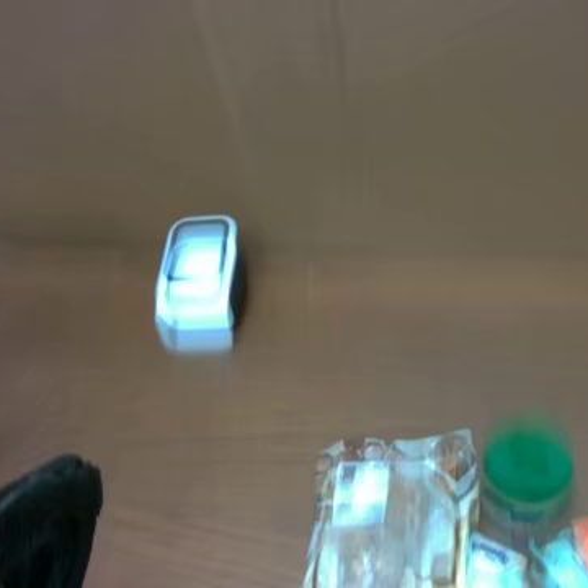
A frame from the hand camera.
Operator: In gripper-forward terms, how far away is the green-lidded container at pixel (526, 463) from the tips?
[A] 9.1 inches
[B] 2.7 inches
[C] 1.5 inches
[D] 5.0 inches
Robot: [A] 9.1 inches
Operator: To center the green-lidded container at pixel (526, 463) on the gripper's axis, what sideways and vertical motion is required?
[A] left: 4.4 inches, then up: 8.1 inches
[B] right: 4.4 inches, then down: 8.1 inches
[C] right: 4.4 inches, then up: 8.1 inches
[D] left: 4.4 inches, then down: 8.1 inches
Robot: [B] right: 4.4 inches, then down: 8.1 inches
